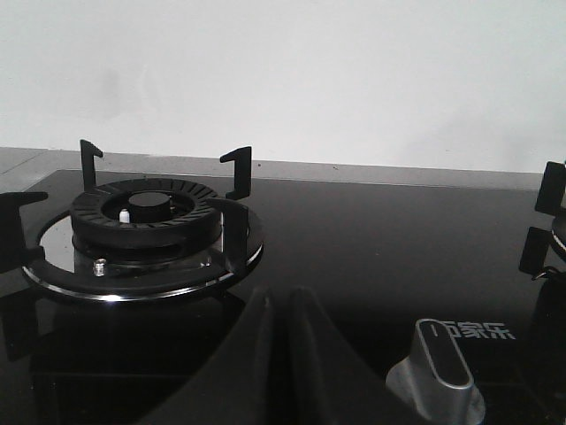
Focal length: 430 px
viewer distance to the empty burner at (142, 228) (cm): 29.5
the spot at (325, 343) or the spot at (531, 145) in front: spot at (325, 343)
estimated depth of the spot at (308, 124) (cm): 58.8
nearer to lens (the spot at (125, 109) / the spot at (154, 356)): spot at (154, 356)
